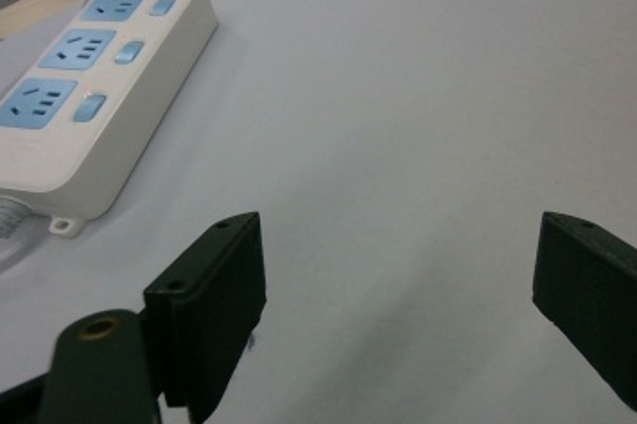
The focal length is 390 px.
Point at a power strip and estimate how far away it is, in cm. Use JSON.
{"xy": [88, 92], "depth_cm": 20.0}
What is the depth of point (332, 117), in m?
0.22
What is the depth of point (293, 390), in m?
0.15
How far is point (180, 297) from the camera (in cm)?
6.5
